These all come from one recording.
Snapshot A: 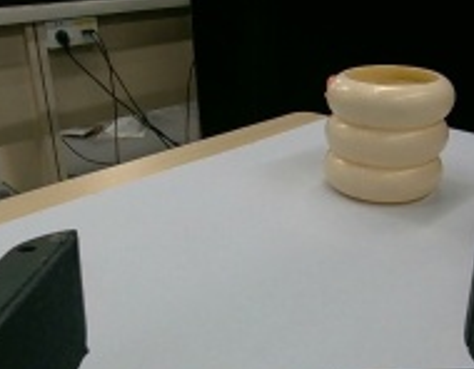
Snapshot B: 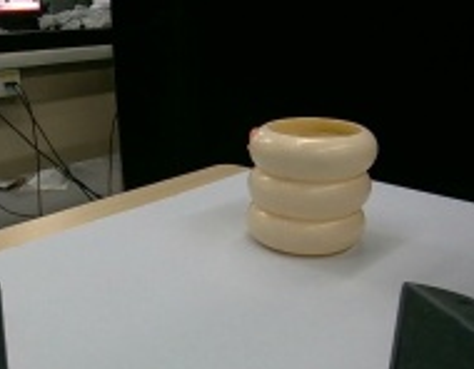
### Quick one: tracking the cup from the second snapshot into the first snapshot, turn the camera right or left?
Right

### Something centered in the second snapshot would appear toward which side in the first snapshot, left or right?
Right

